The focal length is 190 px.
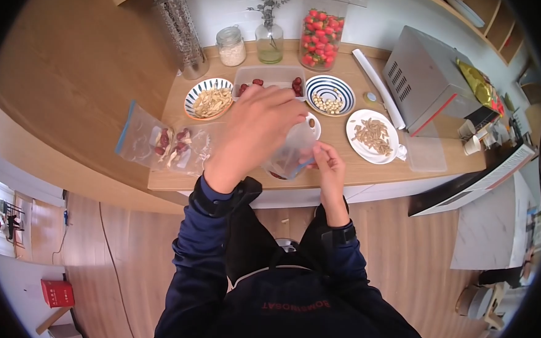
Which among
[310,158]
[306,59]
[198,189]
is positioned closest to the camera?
[198,189]

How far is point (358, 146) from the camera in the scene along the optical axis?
515mm

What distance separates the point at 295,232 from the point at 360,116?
90.0 cm

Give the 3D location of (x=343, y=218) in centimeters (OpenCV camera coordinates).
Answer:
(15.6, 10.6, 37.3)

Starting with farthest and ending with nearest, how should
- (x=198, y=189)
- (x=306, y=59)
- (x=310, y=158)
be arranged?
(x=306, y=59), (x=310, y=158), (x=198, y=189)

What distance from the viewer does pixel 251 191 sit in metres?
0.281

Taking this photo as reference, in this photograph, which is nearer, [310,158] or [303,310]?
[303,310]

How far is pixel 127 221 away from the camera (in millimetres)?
1142

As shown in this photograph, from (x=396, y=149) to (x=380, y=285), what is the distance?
1.177m

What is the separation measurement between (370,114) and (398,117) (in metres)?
0.109

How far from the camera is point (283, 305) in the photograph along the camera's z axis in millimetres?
281

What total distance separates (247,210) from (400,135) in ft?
2.276

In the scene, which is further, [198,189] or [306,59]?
[306,59]

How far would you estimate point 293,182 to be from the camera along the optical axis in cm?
48.8

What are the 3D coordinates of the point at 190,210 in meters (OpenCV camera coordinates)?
(-0.122, 0.064, 0.267)

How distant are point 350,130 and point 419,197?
1.194 m

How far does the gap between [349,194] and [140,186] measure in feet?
2.867

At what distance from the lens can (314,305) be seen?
0.909ft

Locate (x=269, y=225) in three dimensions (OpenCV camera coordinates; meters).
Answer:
(-0.007, 0.383, 1.253)

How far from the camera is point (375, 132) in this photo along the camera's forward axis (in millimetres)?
522

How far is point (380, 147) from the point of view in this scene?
50.7cm

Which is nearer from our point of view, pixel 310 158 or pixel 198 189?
pixel 198 189

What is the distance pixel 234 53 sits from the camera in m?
0.585
